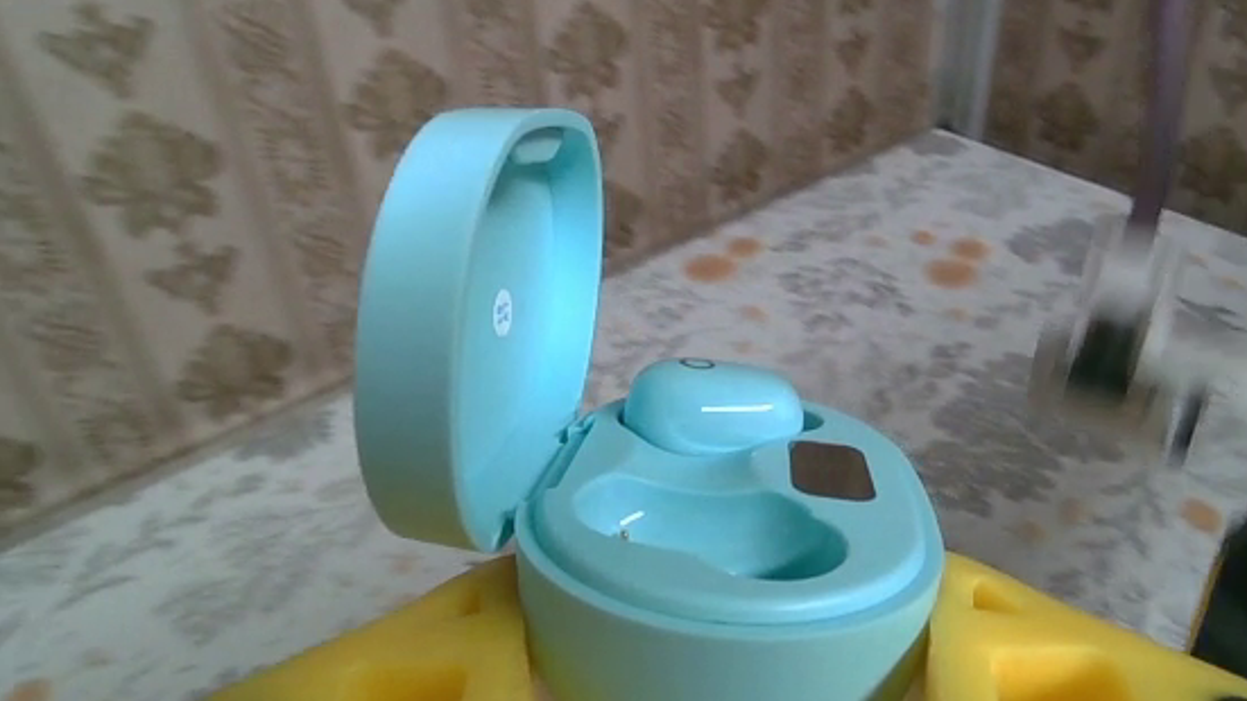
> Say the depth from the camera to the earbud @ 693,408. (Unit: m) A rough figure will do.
about 0.10 m
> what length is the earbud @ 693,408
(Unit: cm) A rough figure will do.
about 2 cm
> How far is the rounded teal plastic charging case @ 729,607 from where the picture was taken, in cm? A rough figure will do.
about 7 cm
